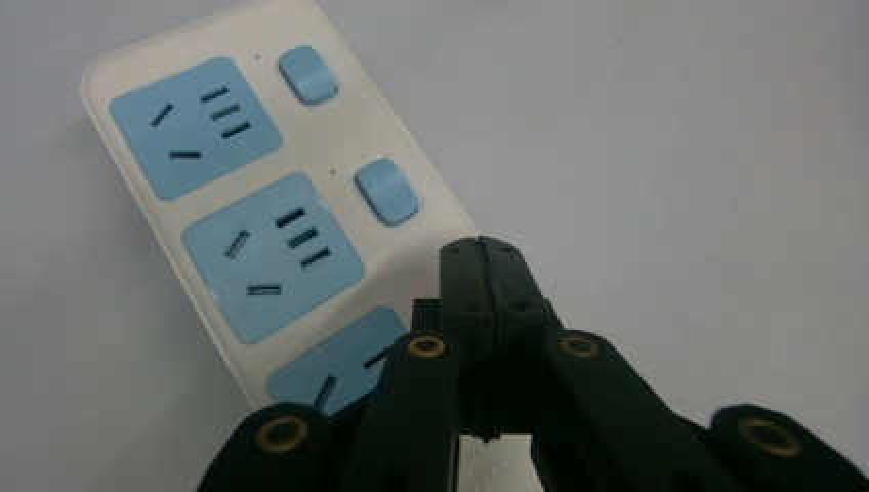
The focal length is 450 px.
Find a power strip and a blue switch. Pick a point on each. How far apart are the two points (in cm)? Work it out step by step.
Power strip: at (302, 210), depth: about 11.5 cm
Blue switch: at (384, 187), depth: about 12.0 cm
Gap across the image: about 2.2 cm
Depth gap = 12.0 - 11.5 = 0.5 cm
Distance = sqrt(gap across the image^2 + depth gap^2) = sqrt(2.2^2 + 0.5^2) = 2.3 cm
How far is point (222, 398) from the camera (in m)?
0.127
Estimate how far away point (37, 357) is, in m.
0.123
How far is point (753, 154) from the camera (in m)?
0.180
